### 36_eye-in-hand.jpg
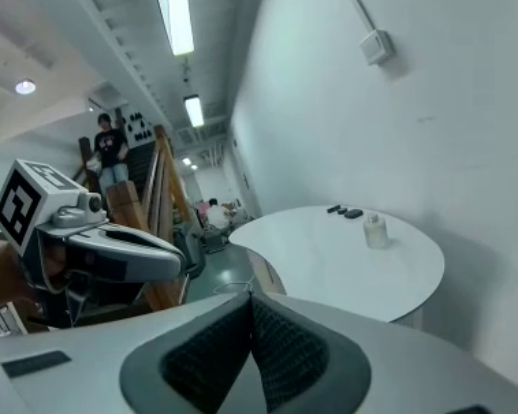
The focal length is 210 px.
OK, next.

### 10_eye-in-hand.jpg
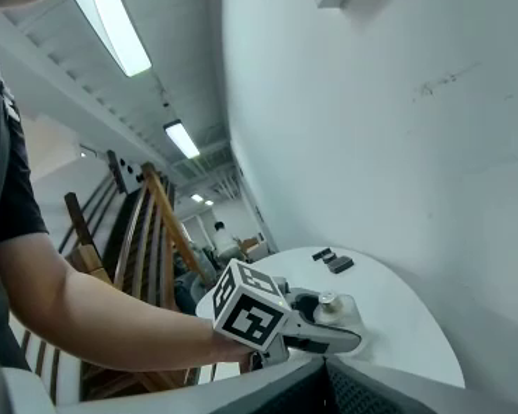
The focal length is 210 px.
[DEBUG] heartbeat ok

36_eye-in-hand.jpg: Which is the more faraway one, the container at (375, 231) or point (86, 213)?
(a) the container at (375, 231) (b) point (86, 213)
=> (a)
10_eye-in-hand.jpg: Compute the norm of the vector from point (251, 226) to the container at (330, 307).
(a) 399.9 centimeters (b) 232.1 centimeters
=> (a)
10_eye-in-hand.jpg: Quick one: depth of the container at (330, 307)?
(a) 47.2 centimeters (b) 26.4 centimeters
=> (b)
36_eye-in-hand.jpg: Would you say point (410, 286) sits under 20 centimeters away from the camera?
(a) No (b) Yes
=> (a)
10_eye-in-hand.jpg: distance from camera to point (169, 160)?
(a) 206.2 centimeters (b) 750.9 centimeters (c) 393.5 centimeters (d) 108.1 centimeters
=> (c)
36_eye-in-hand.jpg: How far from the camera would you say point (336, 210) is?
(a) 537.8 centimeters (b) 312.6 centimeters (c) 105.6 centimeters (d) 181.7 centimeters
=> (c)
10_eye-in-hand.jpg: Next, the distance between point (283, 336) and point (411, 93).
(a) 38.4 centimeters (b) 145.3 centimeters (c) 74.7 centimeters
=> (a)
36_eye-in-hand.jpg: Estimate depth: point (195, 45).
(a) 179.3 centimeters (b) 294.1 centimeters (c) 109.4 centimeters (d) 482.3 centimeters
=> (a)
